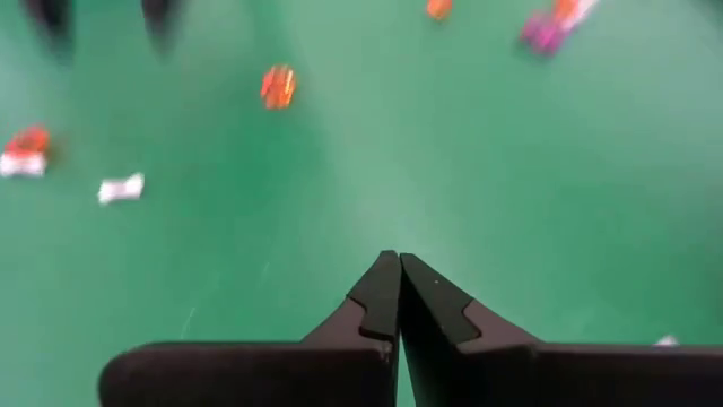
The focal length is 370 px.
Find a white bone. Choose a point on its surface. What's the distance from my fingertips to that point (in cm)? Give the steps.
Where the fingertips would meet: at (402, 266), depth ~ 10.9 cm
White bone: at (116, 188), depth ~ 23.2 cm
Forward = object depth - fingertip depth = 23.2 - 10.9 = 12.3 cm
Right of the fingertips ~ -17.0 cm
Down from the fingertips ~ -2.8 cm
Total distance = sqrt(forward**2 + right**2 + down**2) = sqrt(12.3**2 + (-17.0)**2 + (-2.8)**2) = 21.2 cm
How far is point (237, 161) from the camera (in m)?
0.244
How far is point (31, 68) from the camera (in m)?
0.276
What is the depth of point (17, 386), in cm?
18.3
